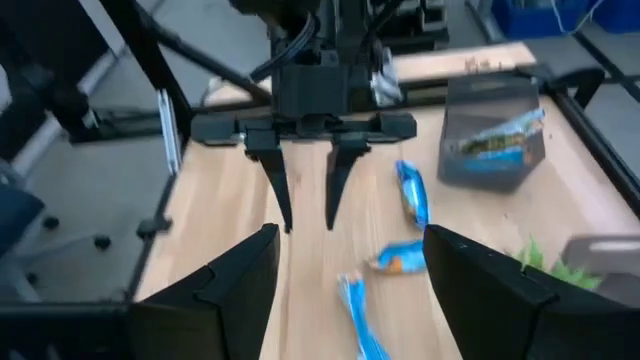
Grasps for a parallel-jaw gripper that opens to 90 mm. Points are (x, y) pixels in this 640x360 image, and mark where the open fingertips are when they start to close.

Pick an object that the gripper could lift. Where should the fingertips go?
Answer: [[385, 242], [393, 284]]

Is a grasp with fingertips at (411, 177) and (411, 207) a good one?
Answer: No

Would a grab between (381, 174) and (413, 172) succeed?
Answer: No

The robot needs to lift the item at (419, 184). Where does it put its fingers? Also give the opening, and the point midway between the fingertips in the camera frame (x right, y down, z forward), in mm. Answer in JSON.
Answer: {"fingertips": [[395, 197], [429, 194]], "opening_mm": 53, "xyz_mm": [143, 21, 511]}

